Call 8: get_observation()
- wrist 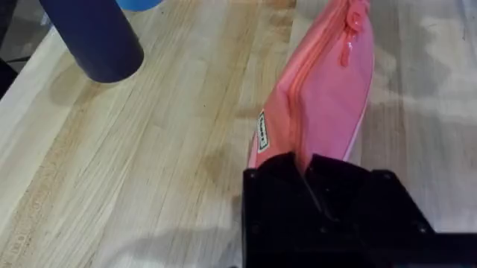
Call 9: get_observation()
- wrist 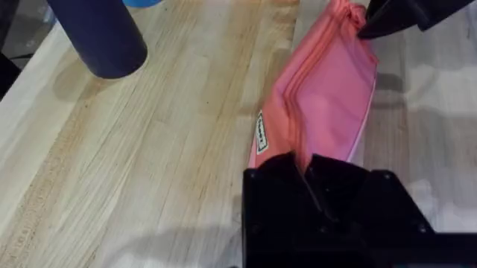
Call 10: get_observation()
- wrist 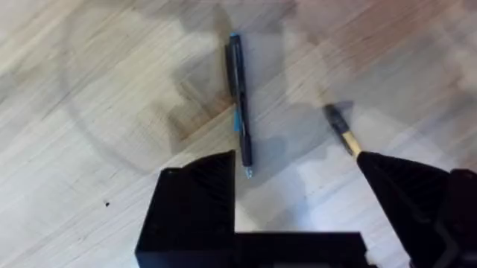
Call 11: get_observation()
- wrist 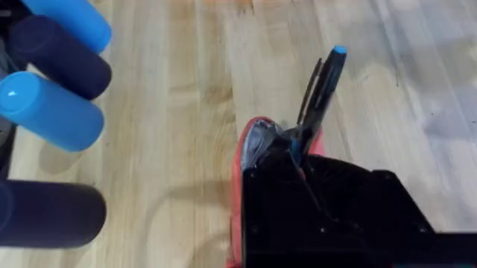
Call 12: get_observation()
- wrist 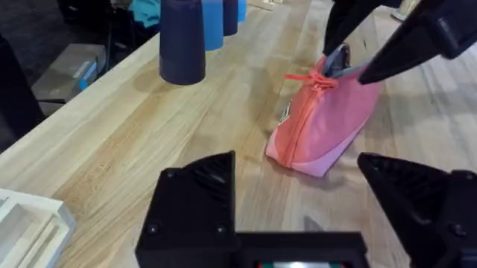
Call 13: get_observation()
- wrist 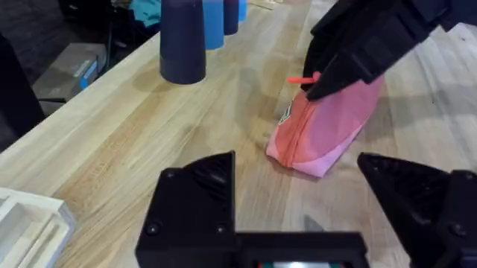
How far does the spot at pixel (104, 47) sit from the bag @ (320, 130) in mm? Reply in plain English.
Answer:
Between the bag @ (320, 130) and the spot at pixel (104, 47), the distance is 1996 mm.
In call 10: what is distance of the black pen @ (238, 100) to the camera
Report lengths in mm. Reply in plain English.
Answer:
The depth of the black pen @ (238, 100) is 260 mm.
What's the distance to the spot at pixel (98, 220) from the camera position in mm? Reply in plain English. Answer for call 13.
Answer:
Along the camera's viewing axis, the spot at pixel (98, 220) is 261 mm out.
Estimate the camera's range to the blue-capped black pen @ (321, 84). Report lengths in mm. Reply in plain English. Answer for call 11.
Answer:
The range from the camera to the blue-capped black pen @ (321, 84) is 171 mm.
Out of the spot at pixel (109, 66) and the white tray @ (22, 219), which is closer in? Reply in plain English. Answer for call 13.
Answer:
Looking at the spot at pixel (109, 66) and the white tray @ (22, 219), what sits nearer the lens is the white tray @ (22, 219).
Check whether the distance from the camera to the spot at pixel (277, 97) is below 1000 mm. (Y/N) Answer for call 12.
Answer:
Y.
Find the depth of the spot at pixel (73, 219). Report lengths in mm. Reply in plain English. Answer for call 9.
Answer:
The distance from the camera to the spot at pixel (73, 219) is 254 mm.
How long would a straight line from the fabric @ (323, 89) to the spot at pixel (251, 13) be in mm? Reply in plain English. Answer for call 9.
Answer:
Straight-line distance, the fabric @ (323, 89) to the spot at pixel (251, 13): 194 mm.
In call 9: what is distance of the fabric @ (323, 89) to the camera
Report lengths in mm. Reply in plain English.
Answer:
The fabric @ (323, 89) sits 234 mm from the camera.
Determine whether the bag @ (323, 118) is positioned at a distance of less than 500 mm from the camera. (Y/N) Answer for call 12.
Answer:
Y.
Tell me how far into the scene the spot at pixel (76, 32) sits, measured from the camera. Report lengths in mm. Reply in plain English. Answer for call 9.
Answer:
The spot at pixel (76, 32) sits 270 mm from the camera.
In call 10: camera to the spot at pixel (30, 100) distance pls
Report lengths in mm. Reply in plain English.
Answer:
The distance between the lens and the spot at pixel (30, 100) is 243 mm.
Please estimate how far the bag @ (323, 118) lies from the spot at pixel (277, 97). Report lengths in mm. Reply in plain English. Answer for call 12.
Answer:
The real-world distance between the bag @ (323, 118) and the spot at pixel (277, 97) is approximately 152 mm.
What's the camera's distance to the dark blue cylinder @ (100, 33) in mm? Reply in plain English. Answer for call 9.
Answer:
The distance between the camera and the dark blue cylinder @ (100, 33) comes out to 277 mm.
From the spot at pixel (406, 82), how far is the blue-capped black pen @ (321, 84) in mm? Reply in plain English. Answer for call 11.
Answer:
The Euclidean distance from the spot at pixel (406, 82) to the blue-capped black pen @ (321, 84) measures 255 mm.
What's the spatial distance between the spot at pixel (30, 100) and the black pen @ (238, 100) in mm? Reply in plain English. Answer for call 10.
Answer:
The actual distance between the spot at pixel (30, 100) and the black pen @ (238, 100) is close to 188 mm.
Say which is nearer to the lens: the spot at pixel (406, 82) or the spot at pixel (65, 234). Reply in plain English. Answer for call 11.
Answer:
The nearer to the camera, of the spot at pixel (406, 82) and the spot at pixel (65, 234), is the spot at pixel (65, 234).
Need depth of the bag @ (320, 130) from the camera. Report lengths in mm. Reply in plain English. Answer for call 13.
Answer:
As far as I can tell, the bag @ (320, 130) is 302 mm from the camera.
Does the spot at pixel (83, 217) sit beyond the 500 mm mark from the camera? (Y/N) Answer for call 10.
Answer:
N.
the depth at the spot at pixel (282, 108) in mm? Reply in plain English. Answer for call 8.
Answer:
Relative to the camera, the spot at pixel (282, 108) sits at a depth of 205 mm.
